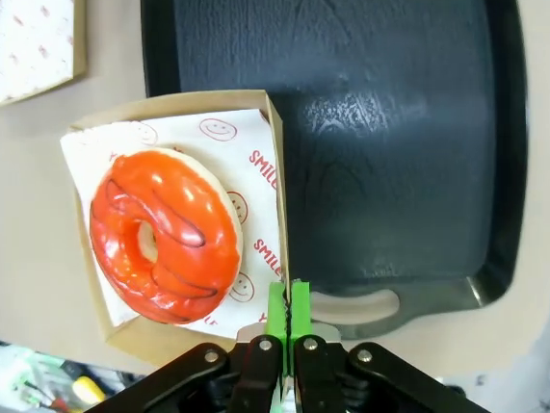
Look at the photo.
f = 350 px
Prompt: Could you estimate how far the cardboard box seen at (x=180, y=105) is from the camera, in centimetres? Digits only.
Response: 15

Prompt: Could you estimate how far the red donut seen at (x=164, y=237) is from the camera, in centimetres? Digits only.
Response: 15

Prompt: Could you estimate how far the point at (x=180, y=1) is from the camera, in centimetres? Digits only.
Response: 24

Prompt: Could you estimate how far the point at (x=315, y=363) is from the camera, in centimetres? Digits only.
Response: 9

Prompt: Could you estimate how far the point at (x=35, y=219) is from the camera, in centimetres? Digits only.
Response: 32

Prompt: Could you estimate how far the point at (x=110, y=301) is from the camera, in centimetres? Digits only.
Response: 19

